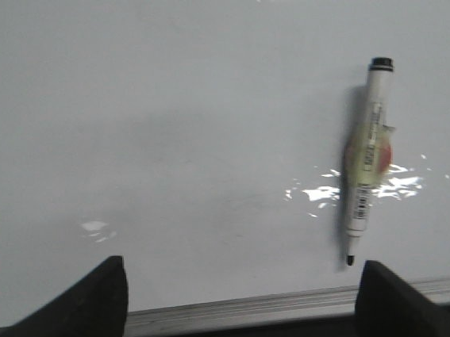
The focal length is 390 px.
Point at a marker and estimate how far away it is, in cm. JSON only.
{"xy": [368, 148], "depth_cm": 24.8}
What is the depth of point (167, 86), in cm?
27.7
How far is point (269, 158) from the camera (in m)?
0.277
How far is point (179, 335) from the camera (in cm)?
27.7
